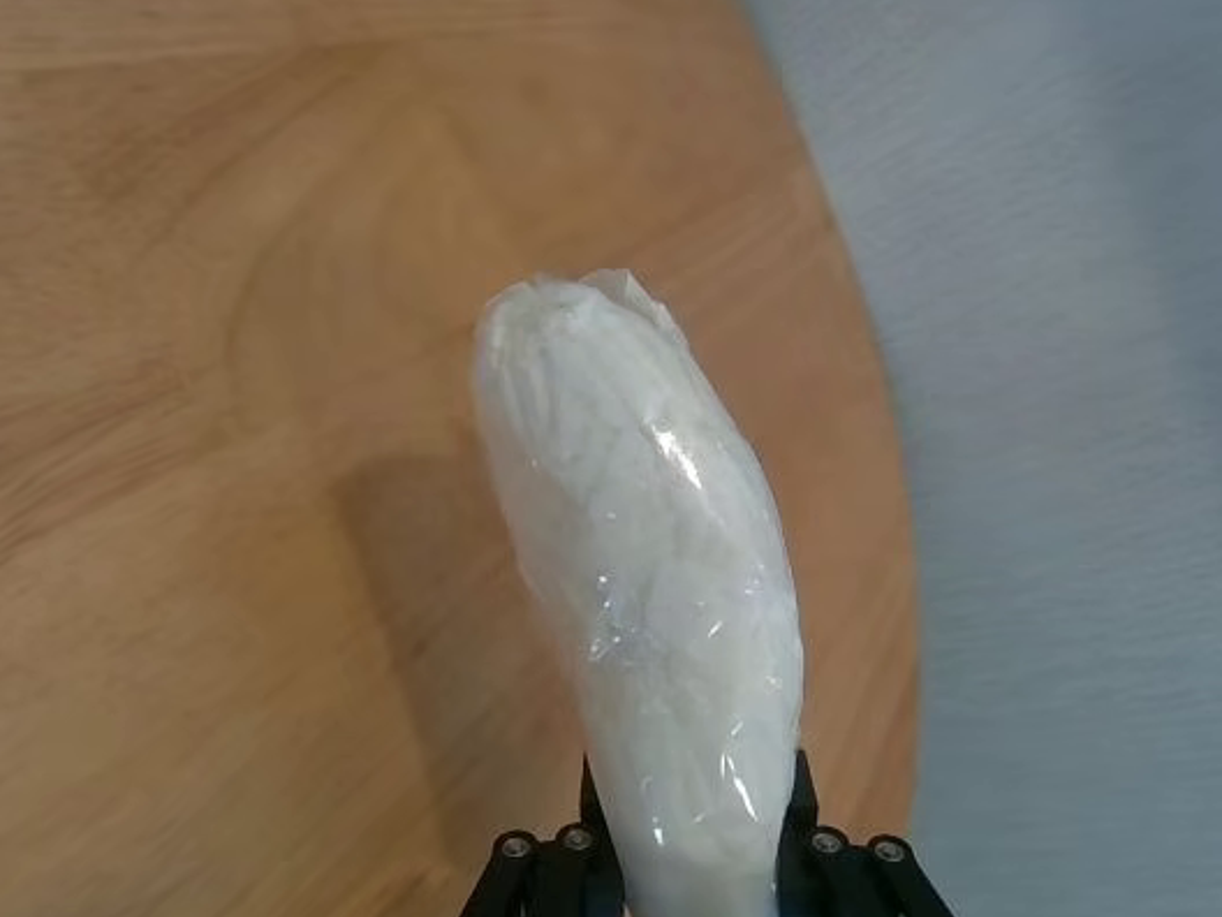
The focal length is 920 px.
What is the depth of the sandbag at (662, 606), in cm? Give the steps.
Real size: about 3.8 cm
Edge pixels: (557, 641), (791, 565)
Size in pixels = sqrt((791 - 557)^2 + (641 - 565)^2) = 246 px
Distance = focal length * real size / size in pixels = 920 * 3.8 / 246 = 14.2 cm
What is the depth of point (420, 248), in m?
0.229
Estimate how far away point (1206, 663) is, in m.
0.394
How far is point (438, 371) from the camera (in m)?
0.222
